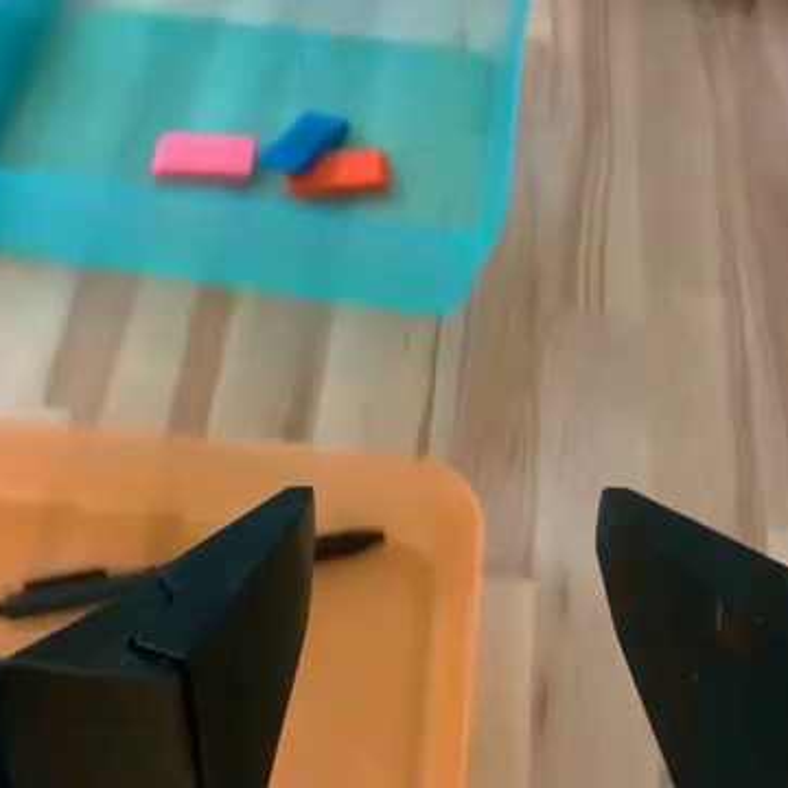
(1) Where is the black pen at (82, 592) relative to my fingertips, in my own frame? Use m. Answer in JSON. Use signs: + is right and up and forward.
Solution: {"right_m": -0.129, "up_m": -0.099, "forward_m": 0.122}
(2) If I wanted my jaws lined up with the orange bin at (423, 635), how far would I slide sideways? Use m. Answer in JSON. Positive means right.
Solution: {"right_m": -0.004}
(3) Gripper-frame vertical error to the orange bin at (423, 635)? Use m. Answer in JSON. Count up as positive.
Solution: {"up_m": -0.112}
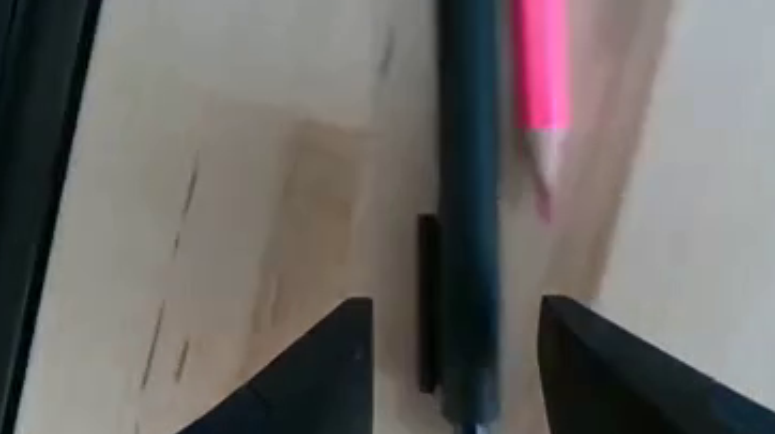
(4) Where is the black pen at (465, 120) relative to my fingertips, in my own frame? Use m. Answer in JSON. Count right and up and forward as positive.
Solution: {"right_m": 0.000, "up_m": 0.029, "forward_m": 0.015}
